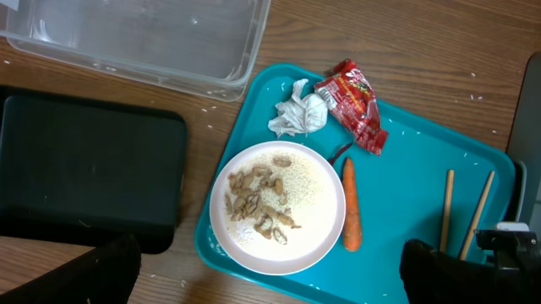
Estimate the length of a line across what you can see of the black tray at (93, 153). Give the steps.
Real size ≈ 19.6 cm
Edges: (78, 243), (95, 101)
Size in pixels = √((95 − 78)² + (243 − 101)²) = 143 px
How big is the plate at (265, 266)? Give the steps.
Real size ≈ 18.6 cm
Edges: (210, 208), (345, 208)
Size in pixels = 345 − 210 = 135 px
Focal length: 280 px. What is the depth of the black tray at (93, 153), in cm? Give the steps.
Distance from the camera = focal length × real size / size in pixels = 280 × 19.6 / 143 = 38.4 cm
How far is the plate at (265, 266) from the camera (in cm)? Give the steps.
Distance from the camera = focal length × real size / size in pixels = 280 × 18.6 / 135 = 38.6 cm
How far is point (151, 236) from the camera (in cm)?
38.6
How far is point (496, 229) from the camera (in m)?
0.306
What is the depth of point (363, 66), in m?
0.394
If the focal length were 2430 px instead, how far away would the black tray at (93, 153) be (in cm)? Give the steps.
Distance from the camera = focal length × real size / size in pixels = 2430 × 19.6 / 143 = 333.1 cm
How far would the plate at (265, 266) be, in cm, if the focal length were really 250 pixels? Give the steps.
Distance from the camera = focal length × real size / size in pixels = 250 × 18.6 / 135 = 34.4 cm
